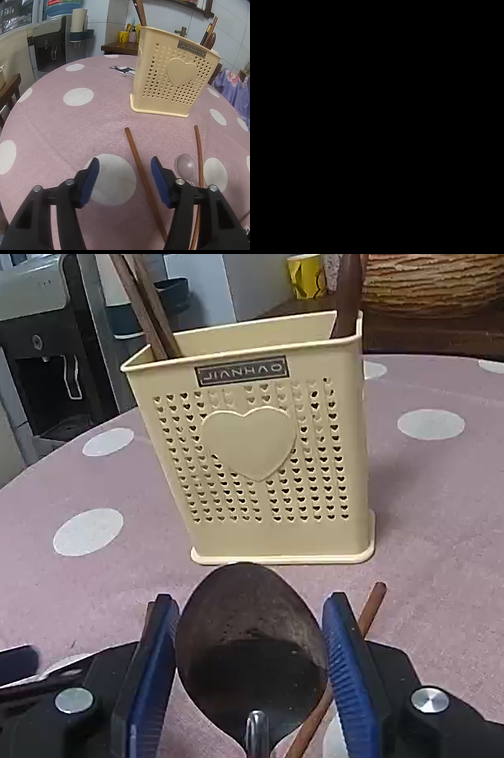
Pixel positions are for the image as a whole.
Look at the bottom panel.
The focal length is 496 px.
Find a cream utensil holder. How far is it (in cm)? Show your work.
Location: (253, 437)
Endpoints: (154, 448), (365, 436)
Apparent size = sqrt((365 - 154)**2 + (448 - 436)**2) = 211 px
True size ~ 13.2 cm
Distance = focal length * true size / apparent size = 496 * 13.2 / 211 = 31.0 cm
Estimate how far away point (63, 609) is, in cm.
34.3
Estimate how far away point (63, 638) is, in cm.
31.6
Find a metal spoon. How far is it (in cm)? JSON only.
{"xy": [253, 645], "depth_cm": 10.9}
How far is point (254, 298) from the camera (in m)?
1.05
